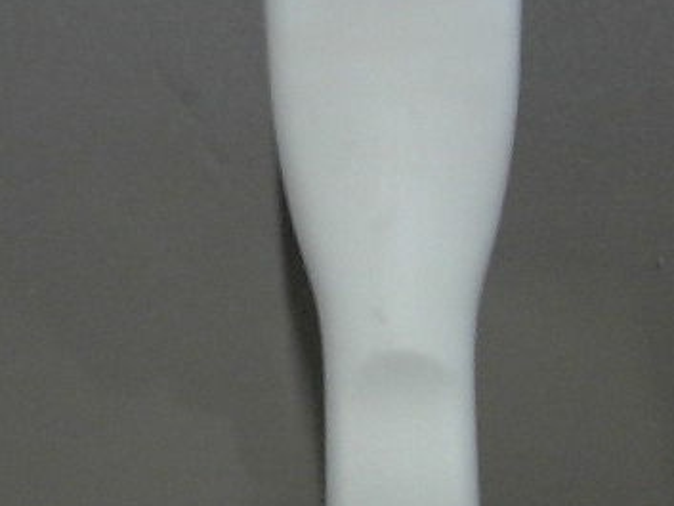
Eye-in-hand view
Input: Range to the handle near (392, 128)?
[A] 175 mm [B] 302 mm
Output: A
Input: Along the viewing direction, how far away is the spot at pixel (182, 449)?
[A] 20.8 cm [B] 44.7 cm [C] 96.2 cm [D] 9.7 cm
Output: A
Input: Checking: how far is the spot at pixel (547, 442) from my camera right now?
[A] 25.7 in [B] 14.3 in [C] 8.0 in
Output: C
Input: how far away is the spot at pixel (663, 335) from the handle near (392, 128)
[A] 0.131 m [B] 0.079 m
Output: B
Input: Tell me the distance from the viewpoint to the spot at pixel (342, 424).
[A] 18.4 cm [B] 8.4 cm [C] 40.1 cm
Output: A
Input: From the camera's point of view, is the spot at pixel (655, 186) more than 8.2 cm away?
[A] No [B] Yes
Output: B
